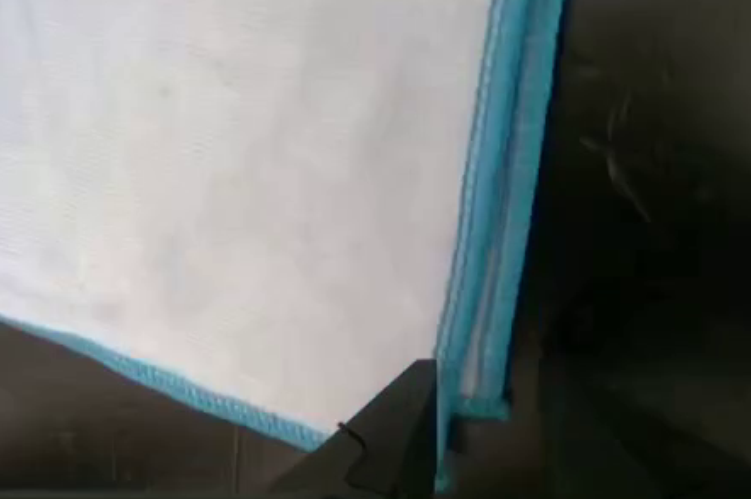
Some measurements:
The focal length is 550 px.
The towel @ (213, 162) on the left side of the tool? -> Yes
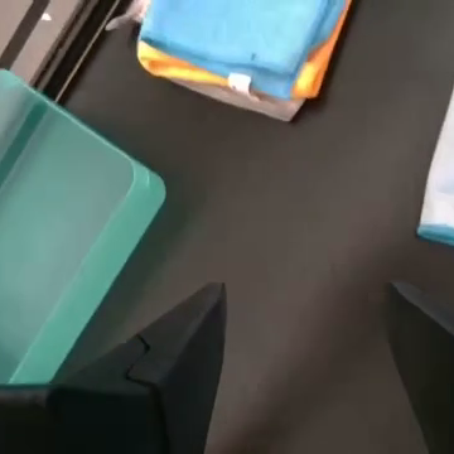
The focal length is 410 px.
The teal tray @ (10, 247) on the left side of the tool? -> Yes
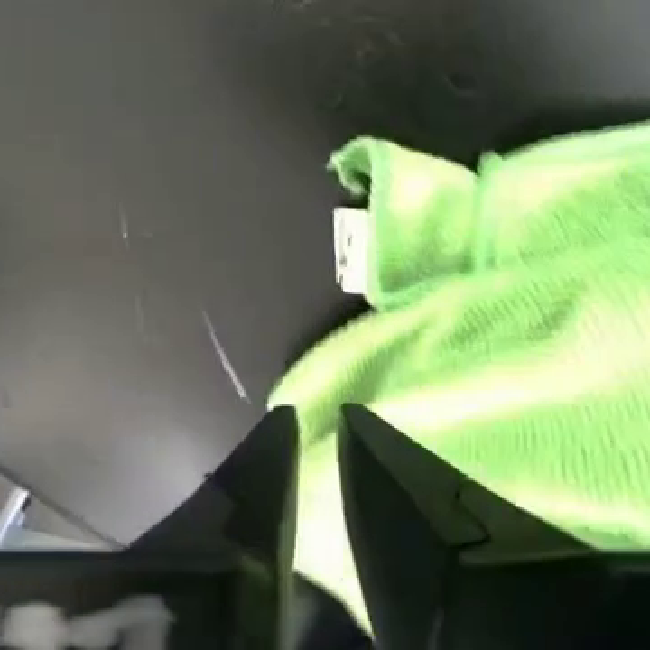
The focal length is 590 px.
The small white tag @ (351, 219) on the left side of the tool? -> No
